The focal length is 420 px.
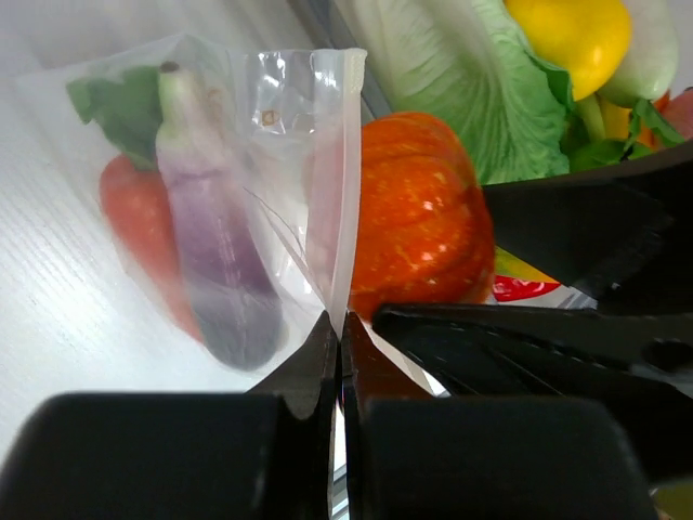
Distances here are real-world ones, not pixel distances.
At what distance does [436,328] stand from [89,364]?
25.4cm

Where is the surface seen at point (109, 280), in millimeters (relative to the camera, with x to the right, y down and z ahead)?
(-151, 10, 266)

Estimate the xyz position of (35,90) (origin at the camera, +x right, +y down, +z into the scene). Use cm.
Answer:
(-16.5, -9.2, 22.0)

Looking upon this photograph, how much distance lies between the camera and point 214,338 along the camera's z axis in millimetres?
311

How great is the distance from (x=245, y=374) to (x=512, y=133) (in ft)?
0.835

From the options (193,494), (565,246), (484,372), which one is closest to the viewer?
(193,494)

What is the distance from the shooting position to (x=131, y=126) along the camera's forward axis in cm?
24.9

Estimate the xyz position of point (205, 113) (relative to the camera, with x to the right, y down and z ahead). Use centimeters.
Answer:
(-8.4, -8.8, 24.6)

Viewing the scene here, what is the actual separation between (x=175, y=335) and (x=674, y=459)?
0.281m

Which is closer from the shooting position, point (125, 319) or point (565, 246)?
point (565, 246)

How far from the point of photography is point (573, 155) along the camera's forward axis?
35.1 centimetres

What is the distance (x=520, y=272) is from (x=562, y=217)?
0.399 ft

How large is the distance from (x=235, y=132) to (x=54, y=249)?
0.128 m

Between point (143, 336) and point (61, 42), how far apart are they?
0.179m

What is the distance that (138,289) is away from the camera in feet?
0.905

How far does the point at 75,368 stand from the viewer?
0.275 metres

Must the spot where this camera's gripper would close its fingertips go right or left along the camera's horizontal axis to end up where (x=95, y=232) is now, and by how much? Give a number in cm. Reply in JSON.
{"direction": "left", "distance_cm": 15.1}

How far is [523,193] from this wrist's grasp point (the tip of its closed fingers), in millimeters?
90

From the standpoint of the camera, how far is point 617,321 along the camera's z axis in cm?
10.1

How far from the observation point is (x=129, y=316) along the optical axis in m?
0.279

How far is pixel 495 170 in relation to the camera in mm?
237

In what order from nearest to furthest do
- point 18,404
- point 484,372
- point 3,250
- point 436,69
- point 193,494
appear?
point 193,494
point 484,372
point 436,69
point 3,250
point 18,404

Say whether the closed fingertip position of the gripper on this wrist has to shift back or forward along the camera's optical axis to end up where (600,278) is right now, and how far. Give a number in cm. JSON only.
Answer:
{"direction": "forward", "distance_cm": 3.0}

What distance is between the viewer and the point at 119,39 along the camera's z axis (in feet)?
0.748

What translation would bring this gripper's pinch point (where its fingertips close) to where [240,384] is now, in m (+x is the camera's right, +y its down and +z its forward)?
(-0.083, 0.076, 0.185)

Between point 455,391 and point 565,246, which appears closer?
point 455,391
